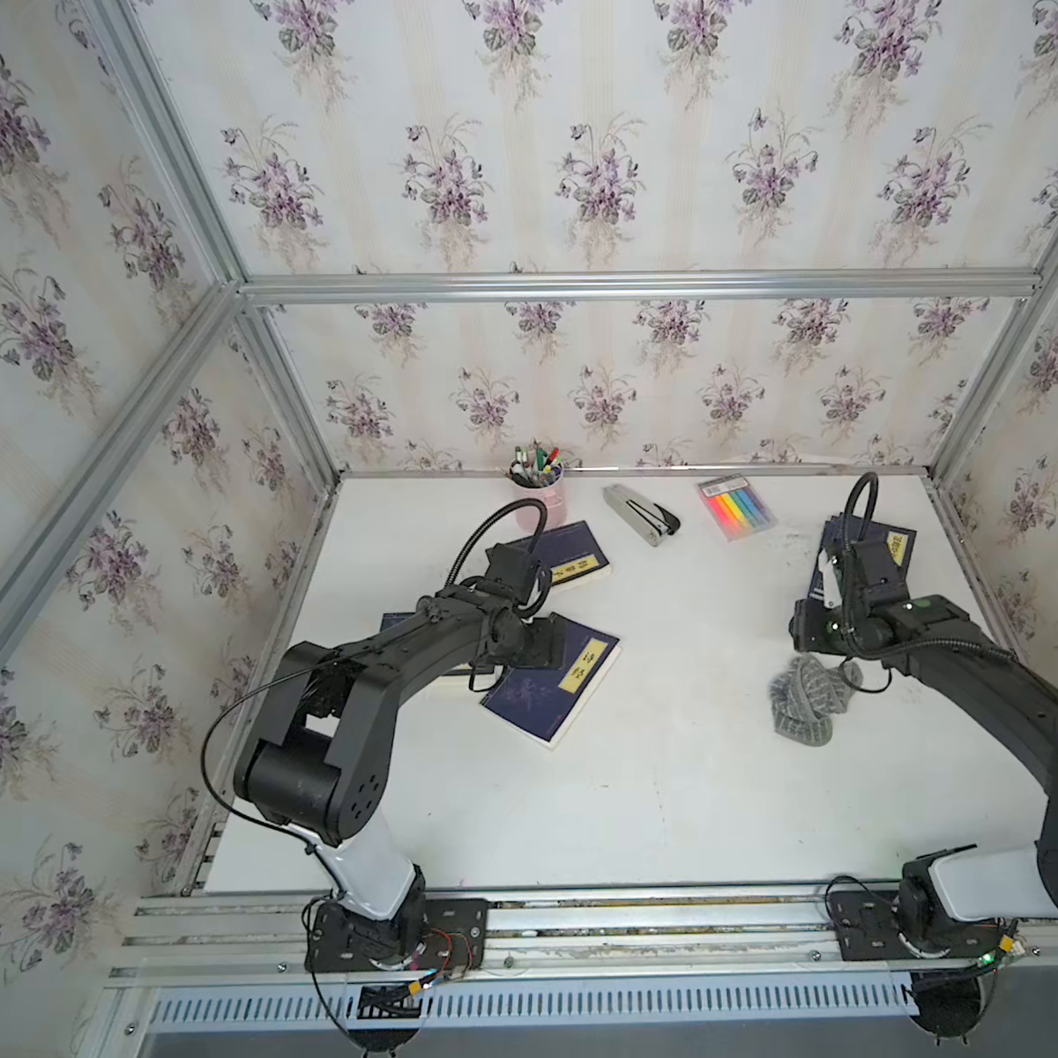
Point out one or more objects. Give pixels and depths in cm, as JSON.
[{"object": "grey black stapler", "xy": [651, 528], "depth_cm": 112.1}]
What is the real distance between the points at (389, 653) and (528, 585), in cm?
27.1
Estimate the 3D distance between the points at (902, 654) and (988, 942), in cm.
39.9
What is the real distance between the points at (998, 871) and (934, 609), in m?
0.234
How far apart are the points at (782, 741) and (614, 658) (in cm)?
26.7
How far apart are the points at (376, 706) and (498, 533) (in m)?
0.322
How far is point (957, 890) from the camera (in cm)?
62.3
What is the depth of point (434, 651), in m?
0.585
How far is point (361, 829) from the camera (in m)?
0.496
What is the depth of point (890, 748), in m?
0.920
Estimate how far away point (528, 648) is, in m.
0.846
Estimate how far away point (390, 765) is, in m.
0.516
